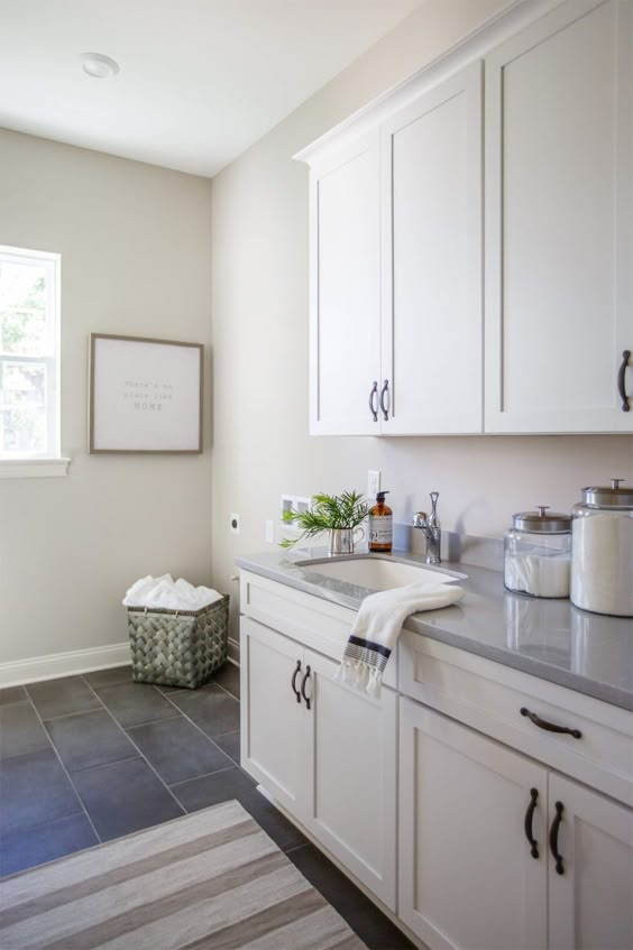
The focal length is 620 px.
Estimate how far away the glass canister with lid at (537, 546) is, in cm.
159.7
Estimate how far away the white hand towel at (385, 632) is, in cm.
147.9
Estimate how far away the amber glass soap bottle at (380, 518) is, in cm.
223.6
